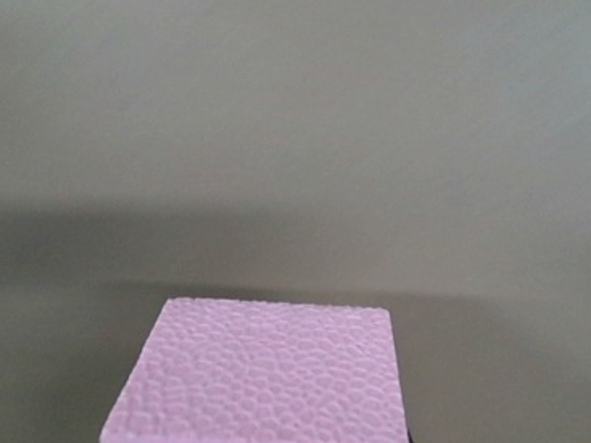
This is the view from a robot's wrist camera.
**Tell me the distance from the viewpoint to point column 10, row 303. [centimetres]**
Approximately 26.2 centimetres.

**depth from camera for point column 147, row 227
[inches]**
Approximately 9.8 inches.

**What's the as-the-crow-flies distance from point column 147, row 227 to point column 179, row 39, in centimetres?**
Approximately 7.4 centimetres.

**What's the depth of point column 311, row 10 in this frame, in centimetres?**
Approximately 22.9 centimetres.

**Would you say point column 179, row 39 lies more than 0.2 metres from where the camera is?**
Yes.

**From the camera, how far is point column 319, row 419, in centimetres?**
Approximately 12.9 centimetres.

